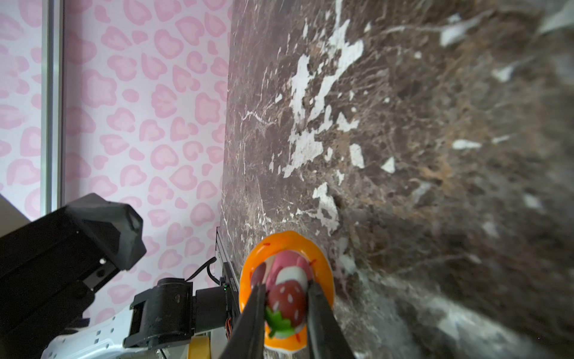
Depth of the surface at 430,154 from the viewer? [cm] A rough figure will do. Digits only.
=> 8
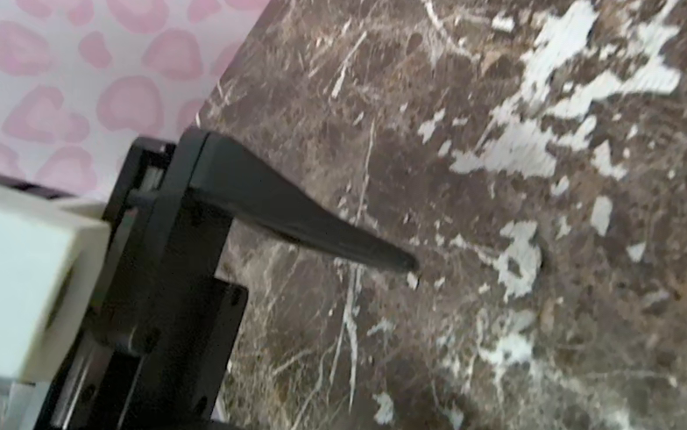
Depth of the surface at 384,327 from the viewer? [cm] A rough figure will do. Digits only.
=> 30
